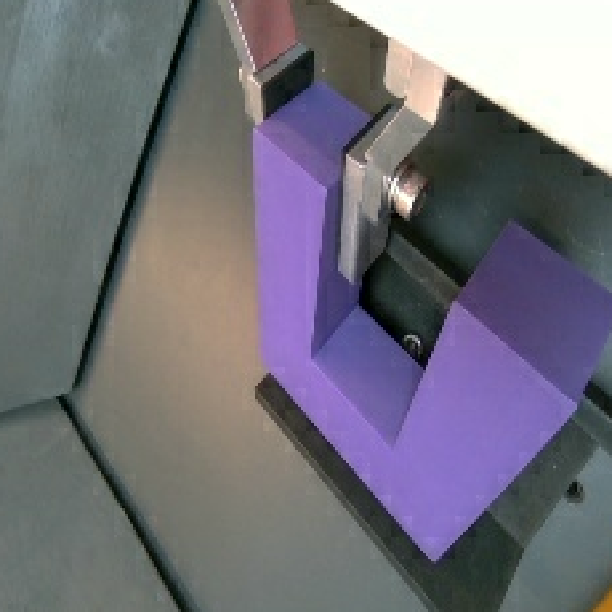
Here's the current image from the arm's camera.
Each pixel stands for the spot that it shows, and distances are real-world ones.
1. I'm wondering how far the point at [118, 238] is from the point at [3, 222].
2.8 in
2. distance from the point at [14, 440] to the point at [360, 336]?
11.7 in
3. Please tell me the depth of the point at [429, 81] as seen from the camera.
3.8 in
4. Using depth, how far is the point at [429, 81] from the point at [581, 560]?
6.4 in
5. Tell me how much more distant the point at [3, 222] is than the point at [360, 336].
3.9 in
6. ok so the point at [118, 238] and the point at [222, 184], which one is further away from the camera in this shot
The point at [118, 238]
